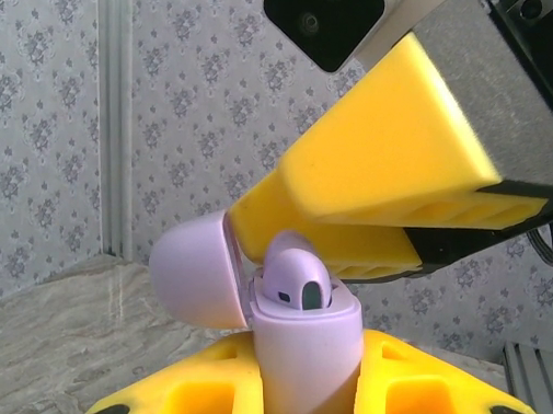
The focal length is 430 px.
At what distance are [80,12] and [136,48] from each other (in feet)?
0.329

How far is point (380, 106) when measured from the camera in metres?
0.083

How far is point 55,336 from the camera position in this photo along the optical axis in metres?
0.580

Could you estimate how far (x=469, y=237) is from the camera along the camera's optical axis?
141mm

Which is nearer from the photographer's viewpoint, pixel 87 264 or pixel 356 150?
pixel 356 150

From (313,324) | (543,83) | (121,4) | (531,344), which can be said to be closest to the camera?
(313,324)

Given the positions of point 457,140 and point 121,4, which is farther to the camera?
point 121,4

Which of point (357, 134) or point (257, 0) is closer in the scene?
point (357, 134)

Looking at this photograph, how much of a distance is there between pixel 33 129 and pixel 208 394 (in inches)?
28.28

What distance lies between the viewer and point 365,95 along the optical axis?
0.084 m

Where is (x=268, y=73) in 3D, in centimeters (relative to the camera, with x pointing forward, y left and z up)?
(69.4, 1.2, 21.5)

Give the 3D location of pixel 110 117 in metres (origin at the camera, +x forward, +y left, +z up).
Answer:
(0.796, 0.302, 0.163)

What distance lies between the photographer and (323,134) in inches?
3.39

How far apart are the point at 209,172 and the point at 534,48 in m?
0.687

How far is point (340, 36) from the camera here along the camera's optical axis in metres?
0.160

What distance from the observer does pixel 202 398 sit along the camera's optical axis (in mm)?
71

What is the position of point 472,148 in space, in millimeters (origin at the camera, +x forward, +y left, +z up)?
(78, -37, 11)

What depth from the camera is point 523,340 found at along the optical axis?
643 mm

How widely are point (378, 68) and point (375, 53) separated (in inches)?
3.72

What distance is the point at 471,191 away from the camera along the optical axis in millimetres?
80

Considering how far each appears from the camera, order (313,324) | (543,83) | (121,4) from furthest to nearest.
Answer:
(121,4), (543,83), (313,324)

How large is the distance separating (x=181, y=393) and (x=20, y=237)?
28.76 inches

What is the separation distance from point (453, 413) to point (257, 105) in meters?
0.685
